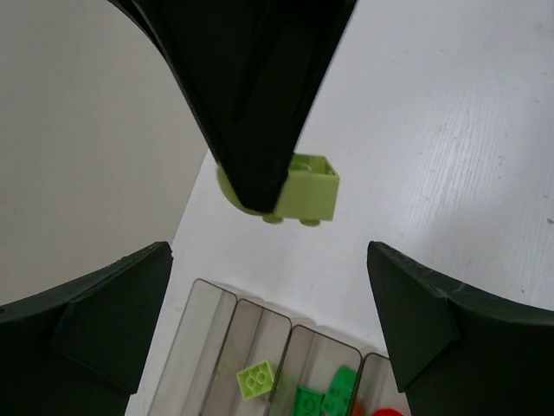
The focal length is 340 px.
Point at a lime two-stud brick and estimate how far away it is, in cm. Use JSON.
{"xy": [256, 379], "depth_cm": 39.3}
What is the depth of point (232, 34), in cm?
10.5
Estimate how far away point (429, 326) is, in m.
0.09
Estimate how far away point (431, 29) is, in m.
0.44
